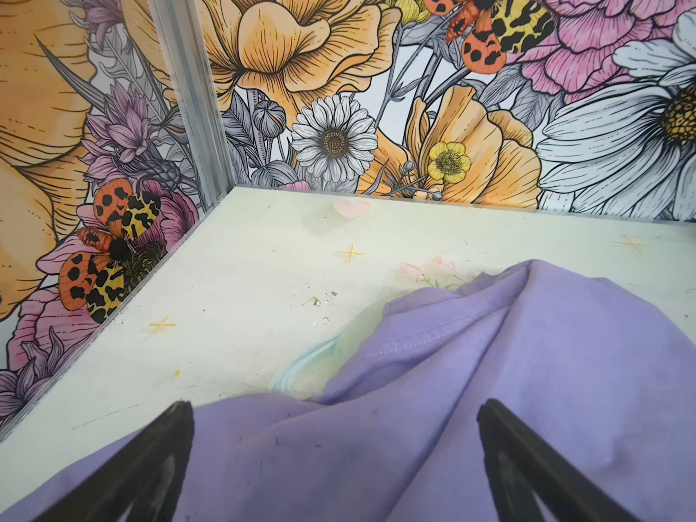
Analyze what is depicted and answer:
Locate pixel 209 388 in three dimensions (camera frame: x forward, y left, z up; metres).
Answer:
(0.219, 0.104, -0.089)

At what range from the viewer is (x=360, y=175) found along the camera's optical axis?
0.46 meters

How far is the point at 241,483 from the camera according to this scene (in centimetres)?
16.3

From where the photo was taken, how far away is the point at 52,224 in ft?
0.83

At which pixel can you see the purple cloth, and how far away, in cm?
[518,362], 17.2 cm

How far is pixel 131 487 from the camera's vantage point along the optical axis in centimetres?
6.7

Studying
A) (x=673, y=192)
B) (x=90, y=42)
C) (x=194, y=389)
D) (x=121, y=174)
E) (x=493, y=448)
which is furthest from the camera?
(x=673, y=192)

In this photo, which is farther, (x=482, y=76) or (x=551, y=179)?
(x=551, y=179)

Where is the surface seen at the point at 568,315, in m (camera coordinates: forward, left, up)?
(0.201, -0.145, -0.033)

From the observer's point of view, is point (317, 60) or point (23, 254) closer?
point (23, 254)

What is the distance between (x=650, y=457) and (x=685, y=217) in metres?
0.44

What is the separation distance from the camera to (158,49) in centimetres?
34.4

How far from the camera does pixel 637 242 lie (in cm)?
35.8

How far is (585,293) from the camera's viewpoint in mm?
216

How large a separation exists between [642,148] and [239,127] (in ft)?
1.77

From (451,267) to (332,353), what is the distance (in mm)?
161

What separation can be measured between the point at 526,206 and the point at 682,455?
351 millimetres

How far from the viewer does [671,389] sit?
18.2cm
